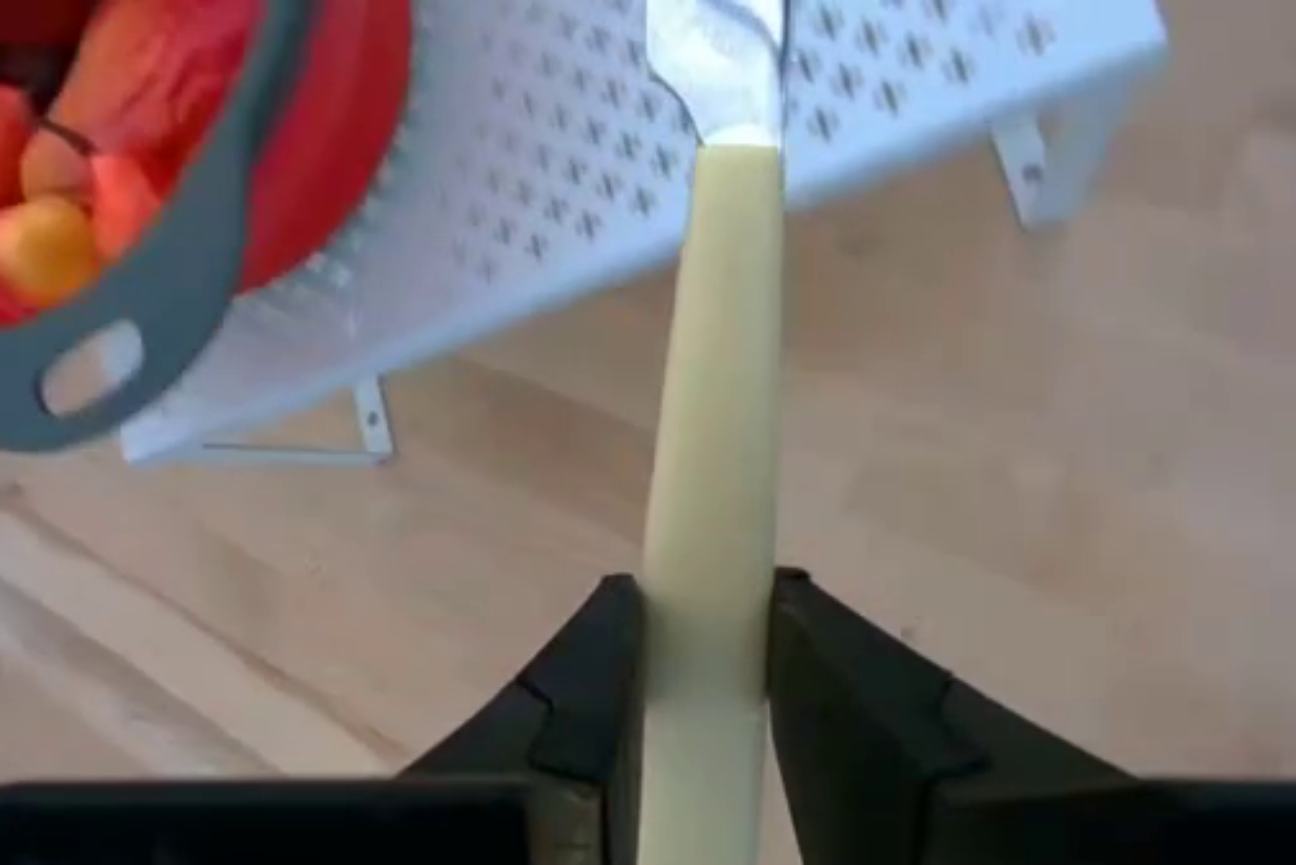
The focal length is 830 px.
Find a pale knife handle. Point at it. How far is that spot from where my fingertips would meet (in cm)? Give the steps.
Where the fingertips would meet: at (698, 610), depth ≈ 10.9 cm
Pale knife handle: at (712, 496), depth ≈ 10.4 cm
Forward = object depth - fingertip depth = 10.4 - 10.9 = -0.5 cm
Right of the fingertips ≈ 0.1 cm
Down from the fingertips ≈ -1.5 cm
Distance = √(forward² + right² + down²) = √((-0.5)² + 0.1² + (-1.5)²) = 1.6 cm
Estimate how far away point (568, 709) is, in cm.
6.8
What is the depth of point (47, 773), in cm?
50.4
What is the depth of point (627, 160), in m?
0.216
